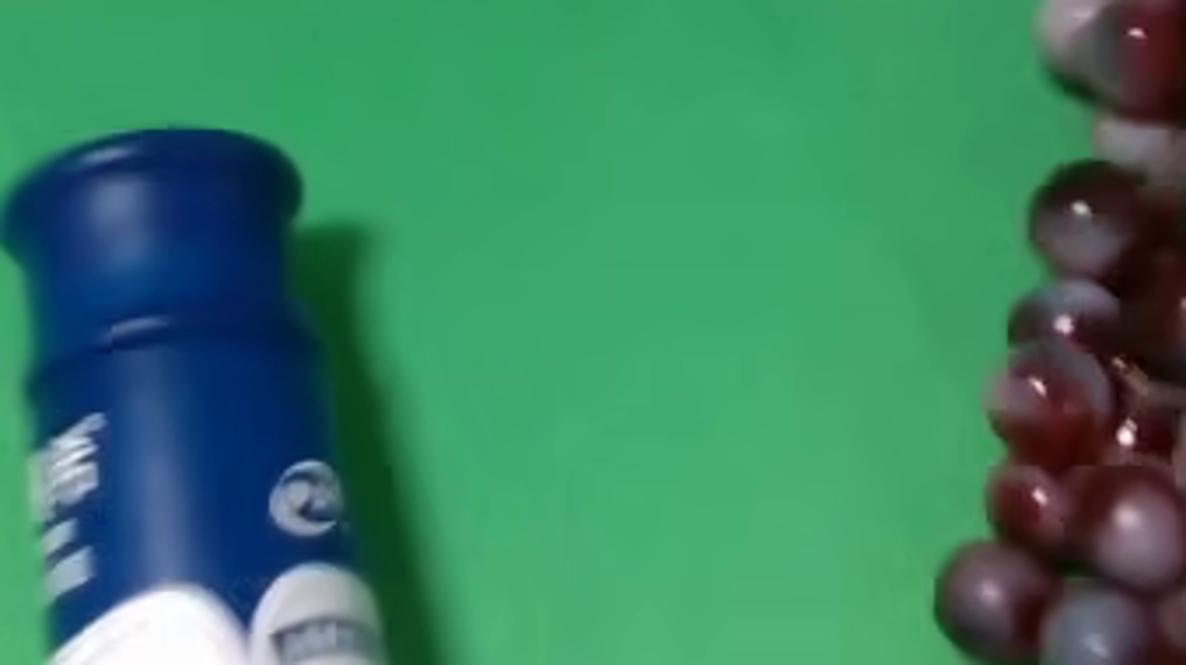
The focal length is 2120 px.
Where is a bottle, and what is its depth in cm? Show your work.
Position in the image: (176, 495)
Opposite edges: (36, 544), (343, 516)
Span in pixels = sqrt((343 - 36)^2 + (544 - 516)^2) = 308 px
Physical span: about 4.6 cm
Depth = focal length * physical span / span in pixels = 2120 * 4.6 / 308 = 31.7 cm
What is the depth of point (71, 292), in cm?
32.6
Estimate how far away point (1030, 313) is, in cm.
34.3
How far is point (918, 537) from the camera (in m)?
0.34
